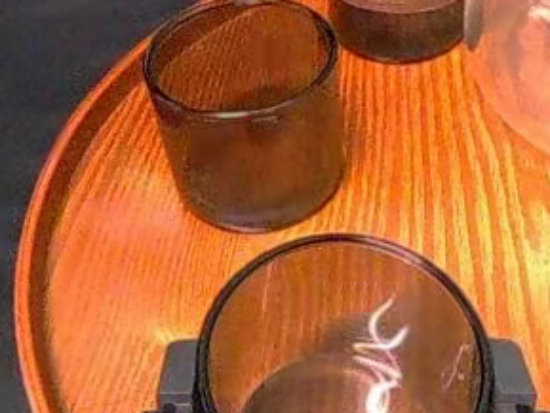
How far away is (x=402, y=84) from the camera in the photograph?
1.054ft

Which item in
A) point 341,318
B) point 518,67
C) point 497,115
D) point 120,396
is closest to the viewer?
point 341,318

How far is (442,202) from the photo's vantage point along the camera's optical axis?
27.4cm

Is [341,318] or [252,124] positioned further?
[252,124]

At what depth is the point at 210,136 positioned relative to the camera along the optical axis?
0.815 ft

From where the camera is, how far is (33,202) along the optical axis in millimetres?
286

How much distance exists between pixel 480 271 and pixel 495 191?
0.038m

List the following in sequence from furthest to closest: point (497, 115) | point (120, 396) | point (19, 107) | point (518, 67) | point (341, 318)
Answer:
point (19, 107) → point (497, 115) → point (518, 67) → point (120, 396) → point (341, 318)

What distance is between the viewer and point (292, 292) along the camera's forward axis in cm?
19.4

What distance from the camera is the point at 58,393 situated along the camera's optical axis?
24.1 cm

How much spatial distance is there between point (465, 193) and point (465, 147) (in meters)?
0.024

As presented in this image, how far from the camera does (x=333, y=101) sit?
0.847 feet

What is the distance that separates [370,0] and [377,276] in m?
0.162

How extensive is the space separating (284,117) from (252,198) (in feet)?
0.118

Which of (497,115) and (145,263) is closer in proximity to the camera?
(145,263)

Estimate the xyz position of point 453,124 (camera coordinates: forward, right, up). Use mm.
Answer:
(301, 73, 33)

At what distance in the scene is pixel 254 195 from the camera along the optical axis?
0.872 ft

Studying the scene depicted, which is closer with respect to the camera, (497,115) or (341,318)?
(341,318)

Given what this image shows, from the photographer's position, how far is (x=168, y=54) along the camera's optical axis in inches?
10.69

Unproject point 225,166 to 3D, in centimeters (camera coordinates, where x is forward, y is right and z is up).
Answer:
(25.7, -1.7, 1.4)

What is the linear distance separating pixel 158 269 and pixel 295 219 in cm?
5.2

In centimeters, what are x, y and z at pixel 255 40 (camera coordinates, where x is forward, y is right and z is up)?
(28.6, -0.7, 6.4)
